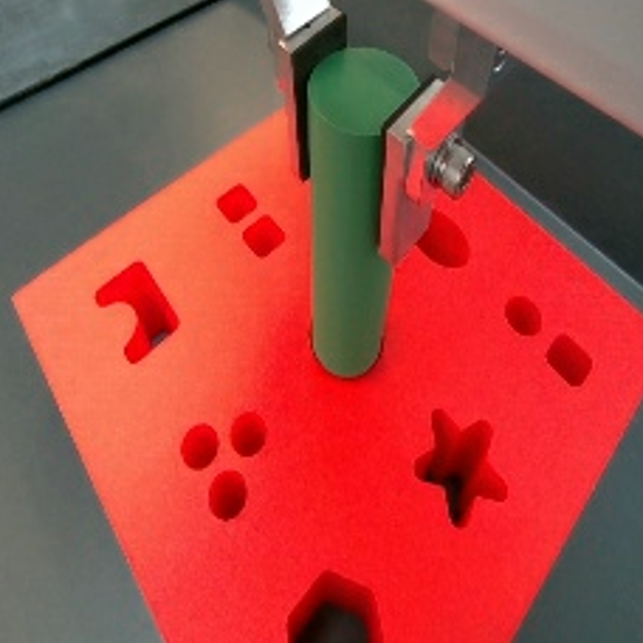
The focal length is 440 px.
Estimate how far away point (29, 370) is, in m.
0.248
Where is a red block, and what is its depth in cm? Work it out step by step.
Pixel: (243, 486)
Opposite edges: (127, 557), (570, 256)
Span in the image = sqrt((570 - 127)**2 + (557 - 256)**2) = 536 px
Real span ~ 23.1 cm
Depth = focal length * real span / span in the image = 440 * 23.1 / 536 = 19.0 cm
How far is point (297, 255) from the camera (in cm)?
22.8
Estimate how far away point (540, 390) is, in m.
0.196
